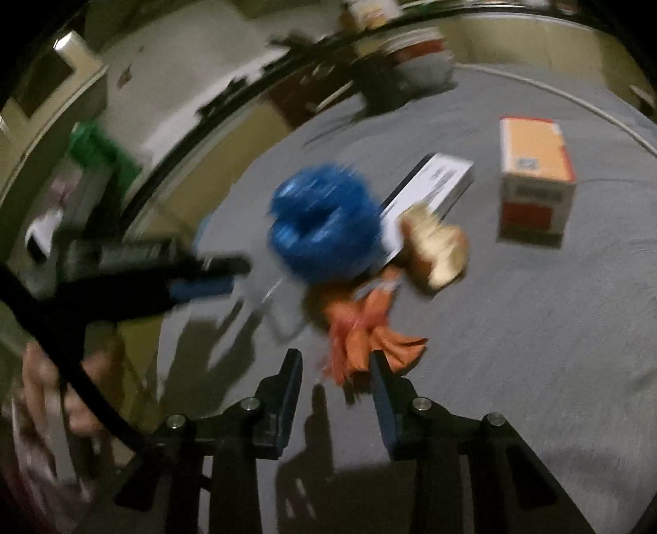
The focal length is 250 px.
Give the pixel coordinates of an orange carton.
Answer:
(534, 164)

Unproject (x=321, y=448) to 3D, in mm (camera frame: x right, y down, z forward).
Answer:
(-7, 93, 127)

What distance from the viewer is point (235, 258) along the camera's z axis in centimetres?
17.8

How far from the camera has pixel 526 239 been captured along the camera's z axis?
0.125 m

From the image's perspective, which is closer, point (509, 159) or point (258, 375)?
point (509, 159)

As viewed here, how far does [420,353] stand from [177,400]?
247 millimetres

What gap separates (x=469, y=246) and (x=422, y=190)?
5.6 cm

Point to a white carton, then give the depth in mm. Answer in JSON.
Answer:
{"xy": [435, 185], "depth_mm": 166}

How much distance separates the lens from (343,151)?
30.7 cm

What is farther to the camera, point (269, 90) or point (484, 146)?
point (269, 90)

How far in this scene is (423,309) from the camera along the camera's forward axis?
142 millimetres

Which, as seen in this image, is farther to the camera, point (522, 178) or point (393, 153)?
point (393, 153)

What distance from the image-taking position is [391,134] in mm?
272

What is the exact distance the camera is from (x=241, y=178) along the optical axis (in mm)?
490

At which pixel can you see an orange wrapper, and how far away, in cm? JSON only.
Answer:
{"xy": [366, 325], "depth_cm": 13.1}

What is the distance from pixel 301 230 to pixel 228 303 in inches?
6.26

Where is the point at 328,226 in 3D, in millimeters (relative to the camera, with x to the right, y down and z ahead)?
(-2, -31, 123)

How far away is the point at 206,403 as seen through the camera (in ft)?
0.630

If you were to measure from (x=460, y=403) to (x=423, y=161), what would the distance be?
18.4cm

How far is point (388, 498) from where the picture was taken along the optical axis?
93mm
